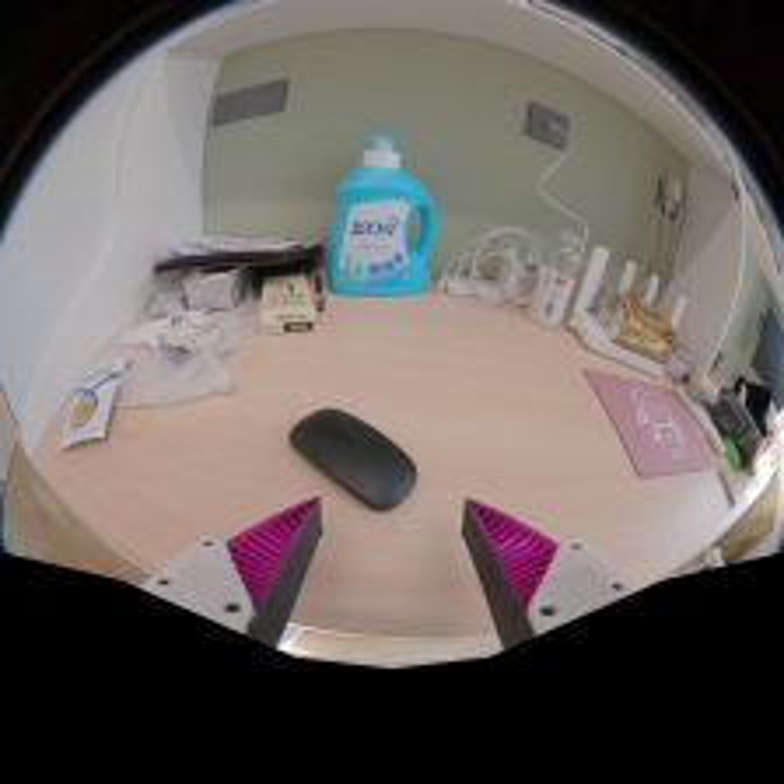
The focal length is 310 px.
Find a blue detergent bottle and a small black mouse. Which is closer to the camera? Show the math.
Blue detergent bottle: at (369, 250), depth: about 44.5 cm
Small black mouse: at (341, 446), depth: about 23.4 cm
Compare the depths: 23.4 < 44.5
Closer: small black mouse
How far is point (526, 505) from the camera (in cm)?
23.0
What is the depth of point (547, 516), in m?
0.22
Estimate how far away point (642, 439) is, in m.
0.30
